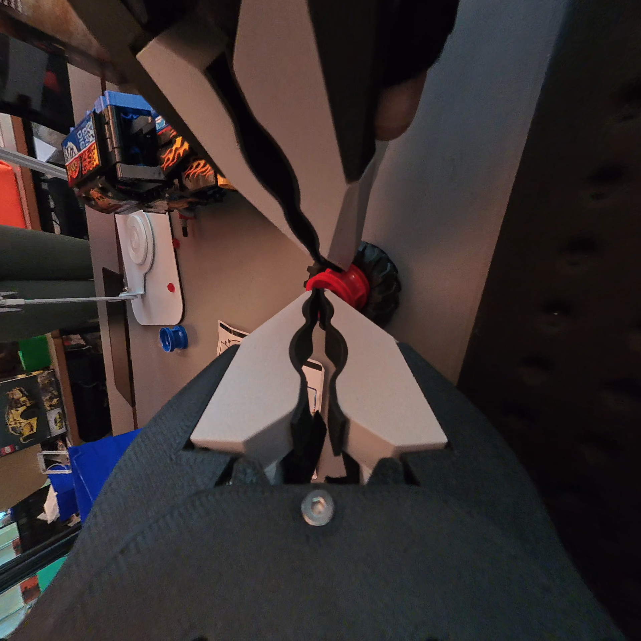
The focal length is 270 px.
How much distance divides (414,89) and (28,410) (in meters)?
2.127

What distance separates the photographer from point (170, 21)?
0.070 m

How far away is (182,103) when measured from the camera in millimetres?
84

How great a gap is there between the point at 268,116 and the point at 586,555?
186 mm

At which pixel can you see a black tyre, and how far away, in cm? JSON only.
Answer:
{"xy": [380, 282], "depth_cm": 14.0}

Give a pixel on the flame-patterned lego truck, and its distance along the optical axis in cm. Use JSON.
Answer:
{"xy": [139, 156], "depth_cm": 18.4}

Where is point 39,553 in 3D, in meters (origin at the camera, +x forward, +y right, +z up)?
(0.696, -0.727, -0.604)

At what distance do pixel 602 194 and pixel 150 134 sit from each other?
0.809ft

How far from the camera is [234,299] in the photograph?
0.253m

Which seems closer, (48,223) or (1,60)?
(1,60)

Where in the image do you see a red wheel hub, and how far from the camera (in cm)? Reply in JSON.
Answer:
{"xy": [341, 282], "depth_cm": 13.6}

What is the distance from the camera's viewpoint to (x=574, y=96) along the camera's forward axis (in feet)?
0.289

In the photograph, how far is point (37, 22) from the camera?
0.237 meters

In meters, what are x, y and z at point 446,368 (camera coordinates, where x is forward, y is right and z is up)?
(0.144, 0.067, -0.026)

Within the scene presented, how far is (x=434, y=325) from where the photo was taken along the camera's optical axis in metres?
0.144

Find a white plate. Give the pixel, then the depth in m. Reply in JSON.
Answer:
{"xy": [152, 270], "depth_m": 0.350}

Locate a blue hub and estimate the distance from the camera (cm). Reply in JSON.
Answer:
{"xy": [173, 338], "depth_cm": 31.2}

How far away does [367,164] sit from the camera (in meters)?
0.077

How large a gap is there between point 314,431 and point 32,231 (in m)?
1.163

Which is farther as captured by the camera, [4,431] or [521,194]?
[4,431]

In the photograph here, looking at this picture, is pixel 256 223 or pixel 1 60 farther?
pixel 1 60

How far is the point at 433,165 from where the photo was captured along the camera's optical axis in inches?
5.22
